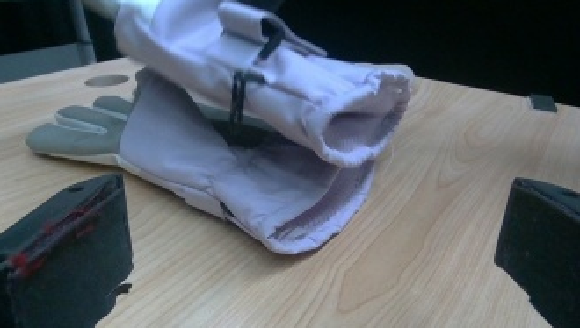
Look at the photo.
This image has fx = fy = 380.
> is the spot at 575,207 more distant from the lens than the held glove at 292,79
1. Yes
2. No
2
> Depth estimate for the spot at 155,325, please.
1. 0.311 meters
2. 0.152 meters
2
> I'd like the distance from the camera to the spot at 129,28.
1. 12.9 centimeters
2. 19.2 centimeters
2
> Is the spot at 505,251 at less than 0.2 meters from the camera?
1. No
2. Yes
2
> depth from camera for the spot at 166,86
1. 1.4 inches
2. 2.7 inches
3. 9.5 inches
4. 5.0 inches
3
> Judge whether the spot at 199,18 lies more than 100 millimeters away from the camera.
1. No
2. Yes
2
